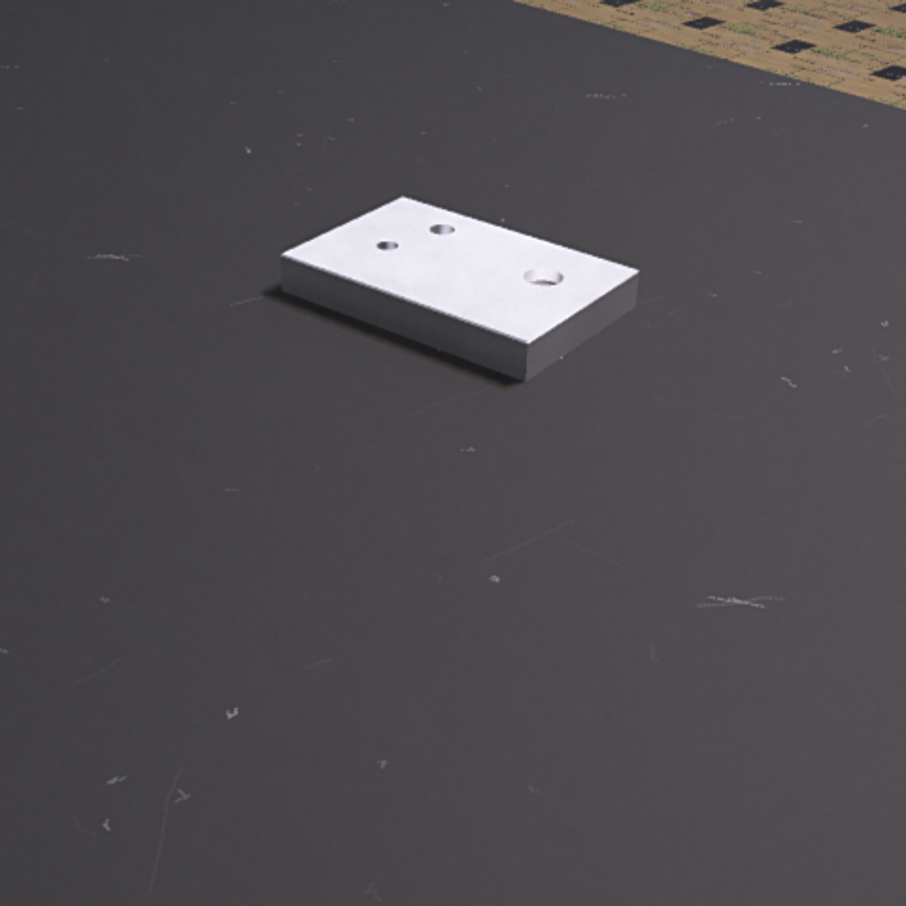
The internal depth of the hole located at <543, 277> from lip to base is 0.4 centimeters.
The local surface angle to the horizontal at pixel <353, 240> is 0°.
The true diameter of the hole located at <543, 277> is 1.1 centimeters.
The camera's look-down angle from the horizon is 32°.
